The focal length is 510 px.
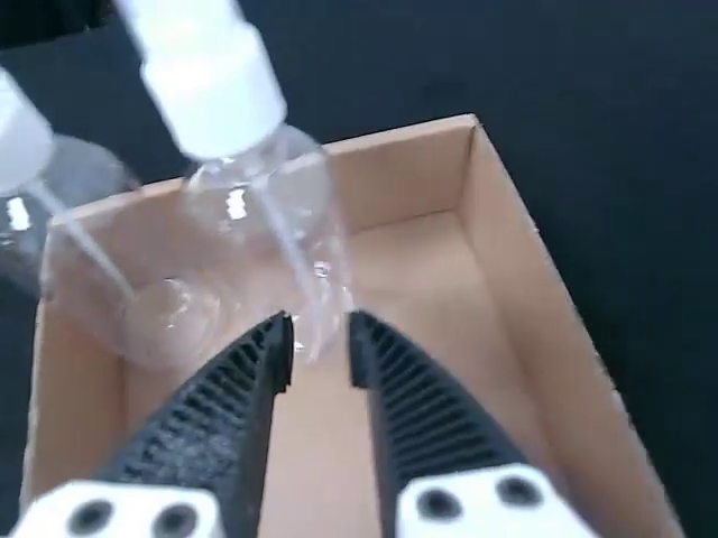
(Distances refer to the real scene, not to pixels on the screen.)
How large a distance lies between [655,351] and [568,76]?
5.34 inches

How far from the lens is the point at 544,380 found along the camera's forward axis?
0.168 m

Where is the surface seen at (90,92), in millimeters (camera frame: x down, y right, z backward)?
(-87, -135, -263)

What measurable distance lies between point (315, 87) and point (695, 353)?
0.200 meters

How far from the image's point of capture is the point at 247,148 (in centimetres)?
11.1

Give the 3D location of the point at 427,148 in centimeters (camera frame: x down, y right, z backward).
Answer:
(-4.1, 2.7, -18.2)

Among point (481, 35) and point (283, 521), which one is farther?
point (481, 35)

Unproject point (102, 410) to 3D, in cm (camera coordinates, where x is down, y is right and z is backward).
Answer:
(5.0, -8.3, -17.0)

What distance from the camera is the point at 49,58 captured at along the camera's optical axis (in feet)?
0.911

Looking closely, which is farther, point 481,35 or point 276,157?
point 481,35

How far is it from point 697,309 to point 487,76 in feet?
0.455

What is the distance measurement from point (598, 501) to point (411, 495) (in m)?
0.104

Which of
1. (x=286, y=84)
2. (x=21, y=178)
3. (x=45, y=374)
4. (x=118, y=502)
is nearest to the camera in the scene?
(x=118, y=502)

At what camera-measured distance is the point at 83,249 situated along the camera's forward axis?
125 mm

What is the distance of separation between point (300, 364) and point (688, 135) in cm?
19.7

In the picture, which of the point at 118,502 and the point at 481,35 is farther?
the point at 481,35

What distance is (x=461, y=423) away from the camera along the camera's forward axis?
9.2 centimetres

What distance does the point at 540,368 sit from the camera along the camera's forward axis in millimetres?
170

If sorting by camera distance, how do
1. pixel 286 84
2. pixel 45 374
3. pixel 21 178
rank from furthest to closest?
pixel 286 84 → pixel 45 374 → pixel 21 178

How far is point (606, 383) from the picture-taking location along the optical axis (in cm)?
13.3

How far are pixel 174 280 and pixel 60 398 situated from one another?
47 mm

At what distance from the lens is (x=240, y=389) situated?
10.0 centimetres

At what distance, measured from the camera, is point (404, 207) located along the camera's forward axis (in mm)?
207
